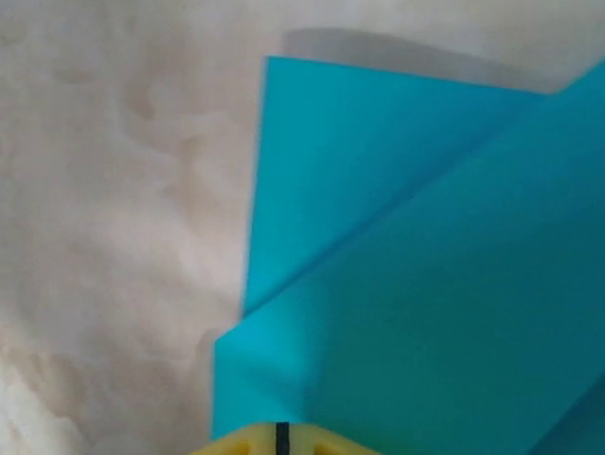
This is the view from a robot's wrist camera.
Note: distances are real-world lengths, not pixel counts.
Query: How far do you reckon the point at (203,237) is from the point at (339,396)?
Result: 5.1cm
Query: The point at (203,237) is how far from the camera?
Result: 12.2cm
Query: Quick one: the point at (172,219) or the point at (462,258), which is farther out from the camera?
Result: the point at (172,219)
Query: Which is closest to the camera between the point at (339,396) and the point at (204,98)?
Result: the point at (339,396)
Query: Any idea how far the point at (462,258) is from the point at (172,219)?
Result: 7.6cm
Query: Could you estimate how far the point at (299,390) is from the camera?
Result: 9.6cm
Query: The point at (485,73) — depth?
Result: 7.8cm
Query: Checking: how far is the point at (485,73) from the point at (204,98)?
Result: 6.1cm
